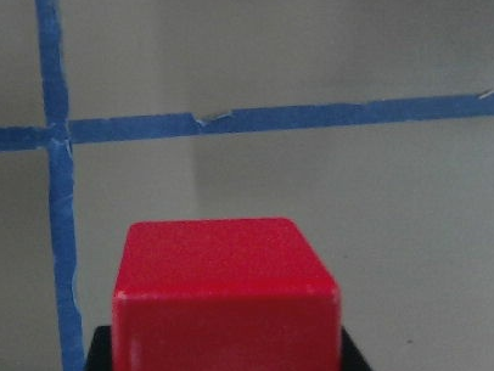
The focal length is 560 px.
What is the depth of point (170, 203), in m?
0.239
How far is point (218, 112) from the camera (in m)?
0.233
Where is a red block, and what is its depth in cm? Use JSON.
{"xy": [225, 330], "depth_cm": 12.2}
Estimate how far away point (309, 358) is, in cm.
12.3
